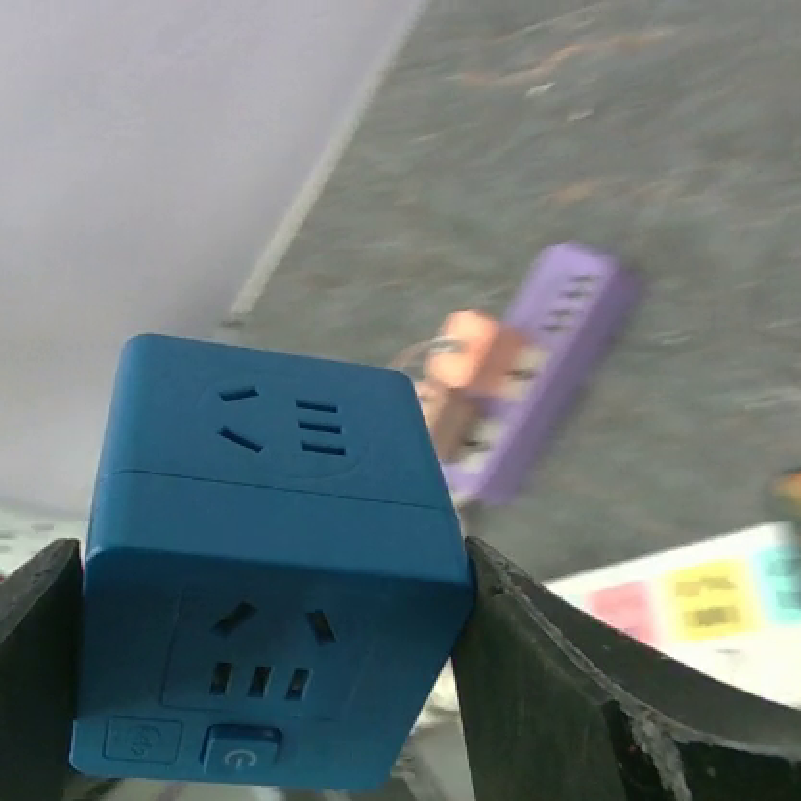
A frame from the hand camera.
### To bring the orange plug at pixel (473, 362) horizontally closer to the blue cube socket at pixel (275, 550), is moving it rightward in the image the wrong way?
yes

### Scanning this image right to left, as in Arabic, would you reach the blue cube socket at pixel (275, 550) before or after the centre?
after

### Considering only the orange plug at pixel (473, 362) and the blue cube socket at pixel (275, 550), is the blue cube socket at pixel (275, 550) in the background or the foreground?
the foreground

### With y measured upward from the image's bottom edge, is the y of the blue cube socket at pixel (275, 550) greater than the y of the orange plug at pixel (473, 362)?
no

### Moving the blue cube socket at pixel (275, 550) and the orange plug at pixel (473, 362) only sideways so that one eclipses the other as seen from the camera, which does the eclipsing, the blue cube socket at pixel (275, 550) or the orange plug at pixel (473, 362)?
the blue cube socket

